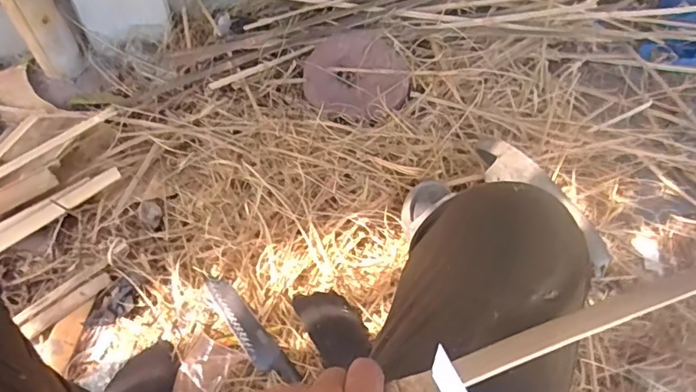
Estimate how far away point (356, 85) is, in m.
1.02
